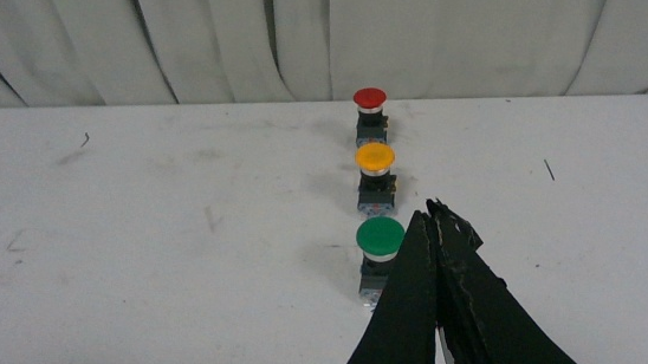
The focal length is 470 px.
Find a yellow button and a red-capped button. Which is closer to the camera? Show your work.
Yellow button: pixel (375, 156), depth ≈ 44.5 cm
Red-capped button: pixel (369, 97), depth ≈ 54.0 cm
Depths: 44.5 < 54.0
Closer: yellow button
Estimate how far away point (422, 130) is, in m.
0.611
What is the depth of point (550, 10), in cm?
58.0
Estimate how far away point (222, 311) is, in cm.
39.7
